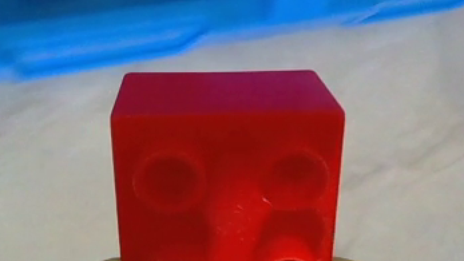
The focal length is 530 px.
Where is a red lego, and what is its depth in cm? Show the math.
Position in the image: (226, 159)
Endpoints: (121, 243), (332, 243)
Apparent size = 332 - 121 = 211 px
True size ≈ 3.0 cm
Distance from the camera = focal length * true size / apparent size = 530 * 3.0 / 211 = 7.5 cm
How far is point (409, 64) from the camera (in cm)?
29.7
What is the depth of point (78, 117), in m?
0.236
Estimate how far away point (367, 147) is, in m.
0.281
